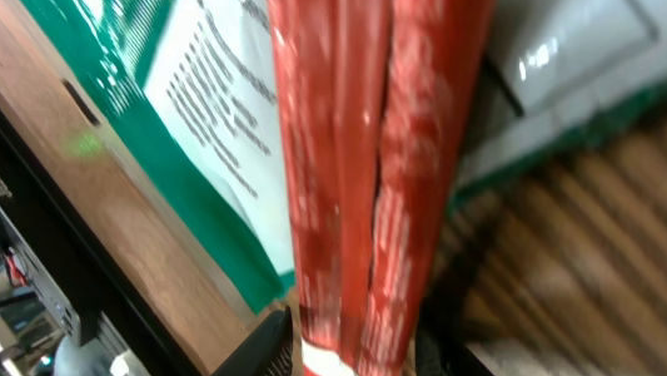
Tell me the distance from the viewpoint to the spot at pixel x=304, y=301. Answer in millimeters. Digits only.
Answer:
85
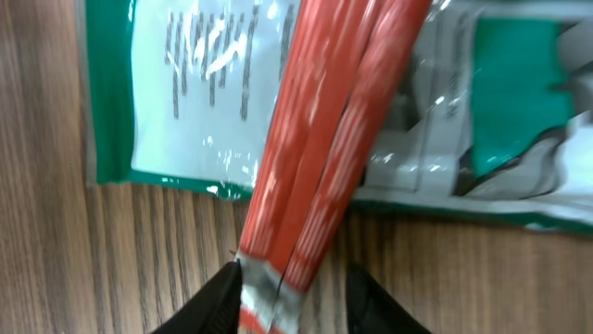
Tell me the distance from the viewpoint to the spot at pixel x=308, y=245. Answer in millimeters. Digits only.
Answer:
85
